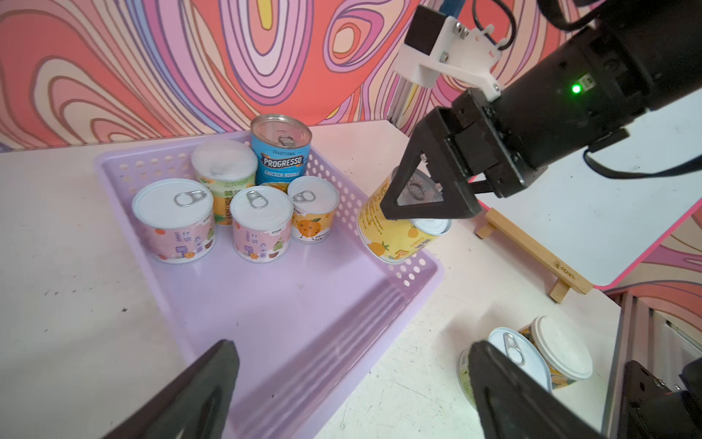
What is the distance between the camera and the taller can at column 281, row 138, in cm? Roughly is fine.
34
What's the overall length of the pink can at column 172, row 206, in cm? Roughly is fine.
9
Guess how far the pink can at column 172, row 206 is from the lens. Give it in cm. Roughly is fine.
27
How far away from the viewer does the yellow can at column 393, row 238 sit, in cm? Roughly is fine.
24
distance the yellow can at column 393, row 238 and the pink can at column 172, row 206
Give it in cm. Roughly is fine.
24
